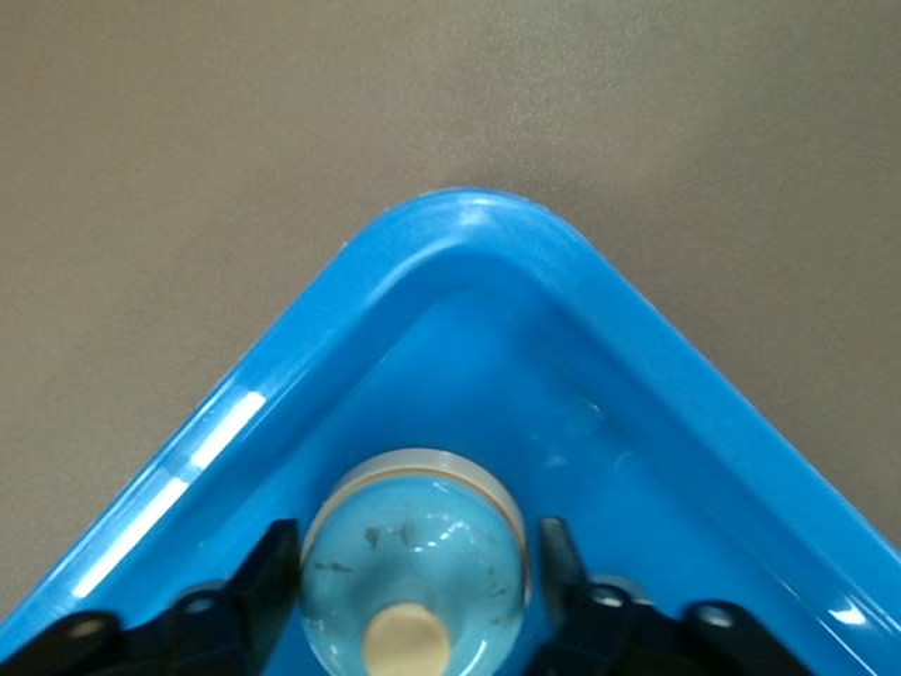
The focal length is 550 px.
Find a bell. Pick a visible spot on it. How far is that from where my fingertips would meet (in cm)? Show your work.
Where the fingertips would meet: at (417, 538), depth ≈ 16.4 cm
Bell: at (414, 554), depth ≈ 12.5 cm
Ahead = object depth − fingertip depth = 12.5 − 16.4 = -3.9 cm
Right of the fingertips ≈ 0.2 cm
Down from the fingertips ≈ -1.0 cm
Straight-line distance = √(ahead² + right² + down²) = √((-3.9)² + 0.2² + (-1.0)²) = 4.0 cm
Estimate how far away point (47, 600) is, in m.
0.130
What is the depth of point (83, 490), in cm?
16.7
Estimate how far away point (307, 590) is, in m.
0.132
